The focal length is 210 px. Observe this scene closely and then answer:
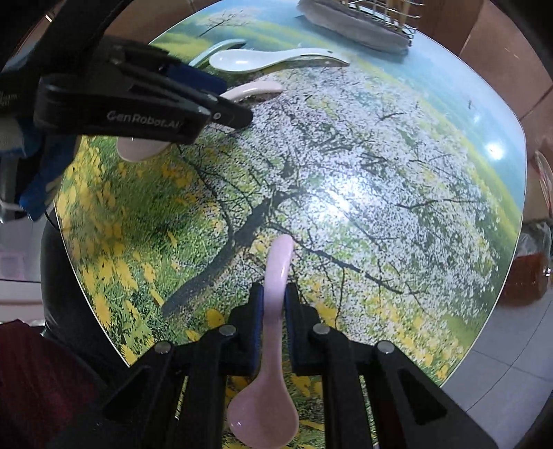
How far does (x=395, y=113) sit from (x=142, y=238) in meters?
0.26

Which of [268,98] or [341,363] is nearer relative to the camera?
[341,363]

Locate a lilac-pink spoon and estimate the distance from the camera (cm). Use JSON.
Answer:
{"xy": [272, 310], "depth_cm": 11.3}

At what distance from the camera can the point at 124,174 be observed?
0.586 ft

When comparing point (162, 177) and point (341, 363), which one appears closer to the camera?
point (341, 363)

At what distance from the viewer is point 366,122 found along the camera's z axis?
0.15 m

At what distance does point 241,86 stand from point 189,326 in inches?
8.26

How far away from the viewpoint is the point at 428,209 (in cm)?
13.4

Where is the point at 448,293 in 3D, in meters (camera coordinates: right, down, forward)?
(0.139, 0.049, 0.121)

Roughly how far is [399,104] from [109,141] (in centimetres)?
34.4

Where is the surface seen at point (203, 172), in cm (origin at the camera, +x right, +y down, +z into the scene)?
(-5.8, -4.9, 16.4)

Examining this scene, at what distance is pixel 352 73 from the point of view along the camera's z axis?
0.16 metres

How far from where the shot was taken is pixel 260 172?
0.515 feet

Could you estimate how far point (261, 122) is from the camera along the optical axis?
0.17m

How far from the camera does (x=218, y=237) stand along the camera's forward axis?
153 millimetres

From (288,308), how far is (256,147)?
125 mm

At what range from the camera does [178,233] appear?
158mm

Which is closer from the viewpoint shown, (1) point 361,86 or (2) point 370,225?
(2) point 370,225
